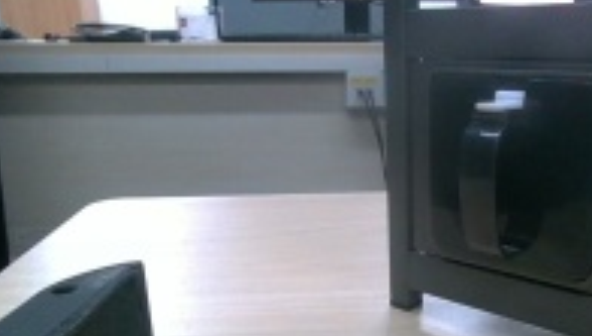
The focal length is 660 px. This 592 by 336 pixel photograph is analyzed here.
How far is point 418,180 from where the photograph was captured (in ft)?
1.186

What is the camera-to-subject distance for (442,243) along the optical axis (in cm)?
35.2

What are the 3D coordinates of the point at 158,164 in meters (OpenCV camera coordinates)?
(-0.322, -0.003, 1.665)

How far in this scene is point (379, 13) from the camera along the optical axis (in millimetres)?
2094

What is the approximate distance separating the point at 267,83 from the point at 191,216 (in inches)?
39.68

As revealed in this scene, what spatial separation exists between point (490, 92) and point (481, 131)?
0.103 feet

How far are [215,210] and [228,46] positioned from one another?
98.8 cm

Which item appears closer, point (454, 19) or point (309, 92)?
point (454, 19)

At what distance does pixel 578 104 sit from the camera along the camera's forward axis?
28.4cm

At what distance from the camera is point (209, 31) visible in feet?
6.028

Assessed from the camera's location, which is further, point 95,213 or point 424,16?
point 95,213

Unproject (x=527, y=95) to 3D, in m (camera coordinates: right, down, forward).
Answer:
(0.110, -0.035, 0.305)

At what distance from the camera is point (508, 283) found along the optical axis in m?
0.324

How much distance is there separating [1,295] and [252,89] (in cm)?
119.8

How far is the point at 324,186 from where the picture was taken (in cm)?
167.0

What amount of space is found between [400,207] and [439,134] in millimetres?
50

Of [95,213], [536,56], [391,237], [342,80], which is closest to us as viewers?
[536,56]

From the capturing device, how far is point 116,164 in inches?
65.43

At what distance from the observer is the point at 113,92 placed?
163.2 cm

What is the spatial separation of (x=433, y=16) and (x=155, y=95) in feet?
4.430

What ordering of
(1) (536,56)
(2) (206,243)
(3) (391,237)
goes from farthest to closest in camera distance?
(2) (206,243) > (3) (391,237) > (1) (536,56)

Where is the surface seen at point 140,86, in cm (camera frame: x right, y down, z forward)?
(-35.0, -18.4, 162.9)
